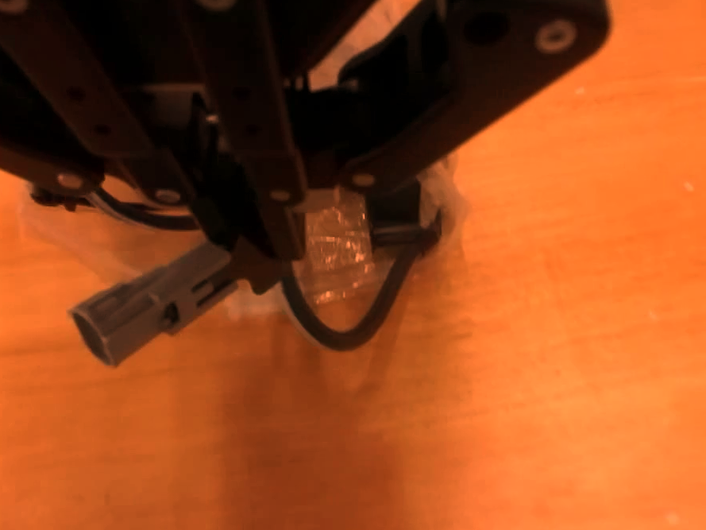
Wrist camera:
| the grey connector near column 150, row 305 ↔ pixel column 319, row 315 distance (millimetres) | 153 |
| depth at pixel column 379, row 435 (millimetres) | 278 |
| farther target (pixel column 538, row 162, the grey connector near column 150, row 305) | pixel column 538, row 162 |
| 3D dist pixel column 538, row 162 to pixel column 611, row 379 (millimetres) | 120 |
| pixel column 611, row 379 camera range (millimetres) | 279 |
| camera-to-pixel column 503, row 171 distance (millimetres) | 319 |
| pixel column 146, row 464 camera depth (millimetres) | 282 |
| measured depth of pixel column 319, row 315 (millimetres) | 298 |
